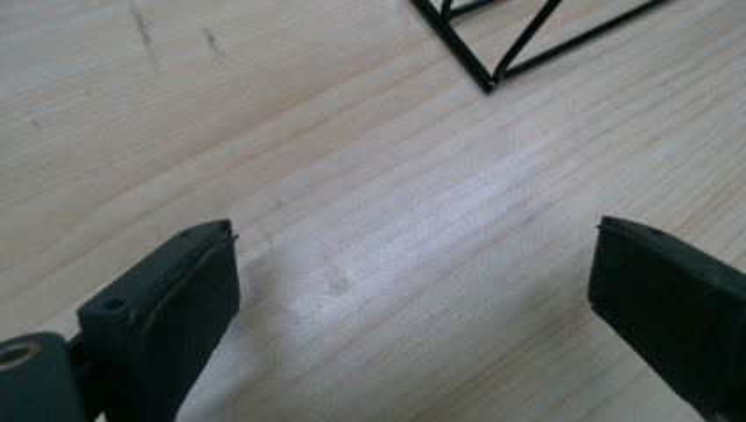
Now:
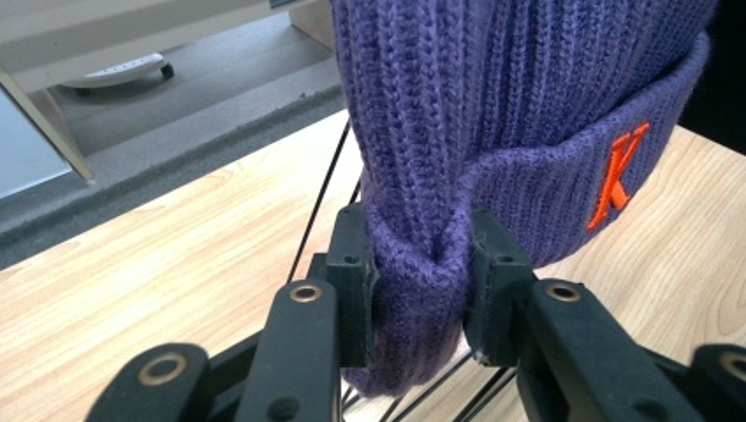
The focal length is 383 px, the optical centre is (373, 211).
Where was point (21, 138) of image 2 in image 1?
out of view
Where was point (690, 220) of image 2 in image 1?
out of view
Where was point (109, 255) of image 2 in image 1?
out of view
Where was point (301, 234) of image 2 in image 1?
out of view
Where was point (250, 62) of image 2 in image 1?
out of view
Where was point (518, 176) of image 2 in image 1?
moved
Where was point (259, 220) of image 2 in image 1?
out of view
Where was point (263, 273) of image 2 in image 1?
out of view
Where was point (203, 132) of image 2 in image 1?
out of view
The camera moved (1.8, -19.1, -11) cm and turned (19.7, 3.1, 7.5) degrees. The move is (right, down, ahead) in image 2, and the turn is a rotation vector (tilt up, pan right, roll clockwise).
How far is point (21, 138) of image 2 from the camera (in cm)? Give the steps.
In image 1: out of view, so can't triangulate
Depth ≈ 106.9 cm
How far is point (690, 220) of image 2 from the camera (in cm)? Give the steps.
In image 1: out of view, so can't triangulate
Depth ≈ 40.4 cm
